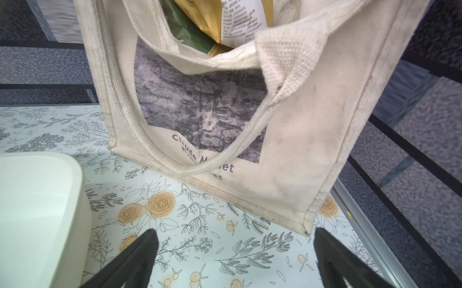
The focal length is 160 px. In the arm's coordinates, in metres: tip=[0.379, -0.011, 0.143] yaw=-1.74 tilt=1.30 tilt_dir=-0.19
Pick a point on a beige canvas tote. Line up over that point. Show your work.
Beige canvas tote: pixel (287, 149)
Going straight down, the gripper lands at: (224, 285)
Error right in the picture ≈ 0.067 m
Error up in the picture ≈ 0.106 m
Picture right, in the arm's axes = (cos(yaw), sin(yaw)) = (cos(-1.74), sin(-1.74)) = (-0.168, -0.986)
Picture up, in the arm's axes = (-sin(yaw), cos(yaw)) = (0.986, -0.168)
Move = error right × picture right + error up × picture up = 0.067 × (-0.168, -0.986) + 0.106 × (0.986, -0.168) = (0.093, -0.084) m
New position = tip + move = (0.379, -0.011) + (0.093, -0.084) = (0.472, -0.095) m
Distance to move = √(0.093² + (-0.084)²) = 0.125 m
Lined up before the move (within 0.02 m)? 0.125 ≥ 0.02, so no
